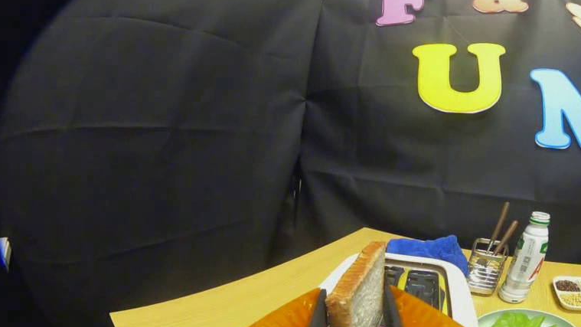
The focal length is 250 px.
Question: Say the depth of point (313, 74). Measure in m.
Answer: 1.060

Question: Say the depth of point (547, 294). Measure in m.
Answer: 0.222

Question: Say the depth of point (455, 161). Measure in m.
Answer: 0.630

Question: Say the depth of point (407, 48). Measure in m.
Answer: 0.765

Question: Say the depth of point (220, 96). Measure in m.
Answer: 0.814

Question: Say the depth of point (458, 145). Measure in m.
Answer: 0.625

